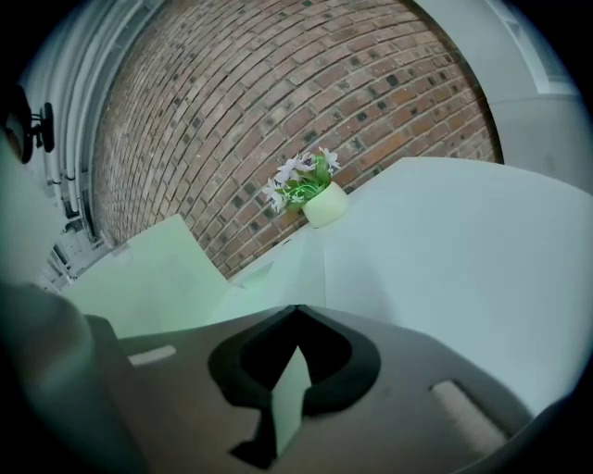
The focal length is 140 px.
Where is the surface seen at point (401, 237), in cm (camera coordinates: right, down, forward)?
(14.0, 0.1, 16.2)

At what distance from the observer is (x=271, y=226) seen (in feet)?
1.805

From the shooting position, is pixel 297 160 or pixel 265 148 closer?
pixel 297 160

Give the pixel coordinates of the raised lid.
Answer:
(147, 272)

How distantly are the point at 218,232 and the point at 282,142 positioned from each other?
0.470 m

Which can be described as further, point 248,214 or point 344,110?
point 248,214

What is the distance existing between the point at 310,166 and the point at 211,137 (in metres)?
0.404

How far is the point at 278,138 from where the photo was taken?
39.9 cm

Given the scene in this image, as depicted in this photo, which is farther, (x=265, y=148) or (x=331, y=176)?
(x=265, y=148)

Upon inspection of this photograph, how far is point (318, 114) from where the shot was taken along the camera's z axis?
0.351 metres

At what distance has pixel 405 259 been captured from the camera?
135 mm

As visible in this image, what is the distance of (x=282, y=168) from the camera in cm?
33.1

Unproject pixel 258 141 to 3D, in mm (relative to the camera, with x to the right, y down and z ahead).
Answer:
(-126, -320, 408)

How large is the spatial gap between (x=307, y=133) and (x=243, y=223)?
411 mm

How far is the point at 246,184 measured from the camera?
483 millimetres

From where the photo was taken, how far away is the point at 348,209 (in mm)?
341

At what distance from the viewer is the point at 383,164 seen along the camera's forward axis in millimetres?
395

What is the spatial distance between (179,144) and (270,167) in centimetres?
43.0
